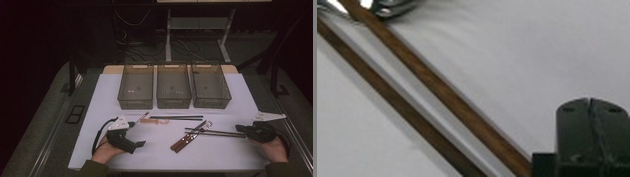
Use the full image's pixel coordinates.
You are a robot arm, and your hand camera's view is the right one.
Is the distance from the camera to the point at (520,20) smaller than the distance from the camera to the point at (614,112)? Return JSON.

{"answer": false}

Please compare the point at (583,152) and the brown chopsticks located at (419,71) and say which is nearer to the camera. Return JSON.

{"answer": "point at (583,152)"}

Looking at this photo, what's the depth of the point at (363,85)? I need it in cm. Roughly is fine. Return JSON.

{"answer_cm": 17}

